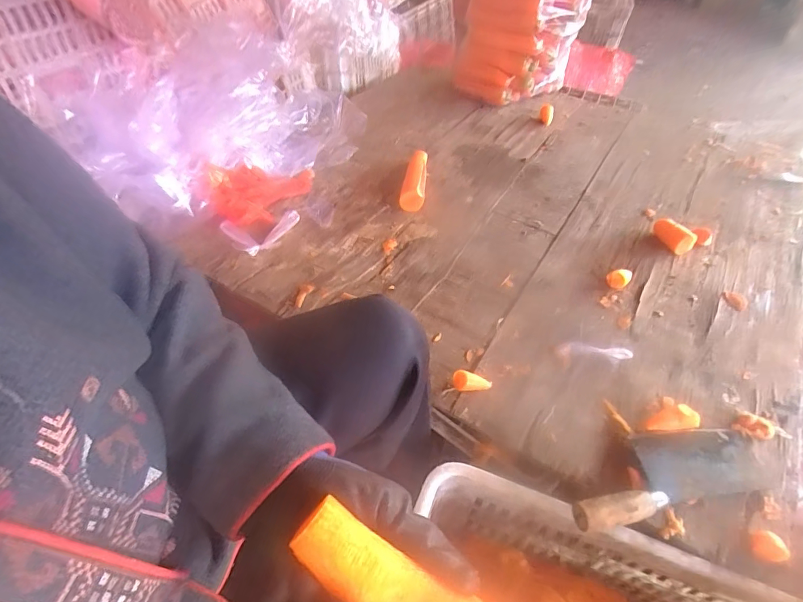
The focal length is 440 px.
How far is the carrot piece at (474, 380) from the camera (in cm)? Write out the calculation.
Edges: (451, 377), (491, 387)
Physical span ≈ 5.3 cm
Span in the image = √((491 − 451)² + (387 − 377)²) = 41 px
Distance from the camera = focal length × physical span ÷ span in the image = 440 × 5.3 ÷ 41 = 56.9 cm
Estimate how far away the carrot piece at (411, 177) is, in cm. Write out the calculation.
Edges: (419, 149), (409, 212)
Physical span ≈ 12.1 cm
Span in the image = √((419 − 409)² + (212 − 149)²) = 64 px
Distance from the camera = focal length × physical span ÷ span in the image = 440 × 12.1 ÷ 64 = 83.2 cm
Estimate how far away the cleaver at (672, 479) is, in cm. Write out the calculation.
Edges: (574, 519), (769, 468)
Physical span ≈ 23.0 cm
Span in the image = √((769 − 574)² + (519 − 468)²) = 202 px
Distance from the camera = focal length × physical span ÷ span in the image = 440 × 23.0 ÷ 202 = 50.1 cm
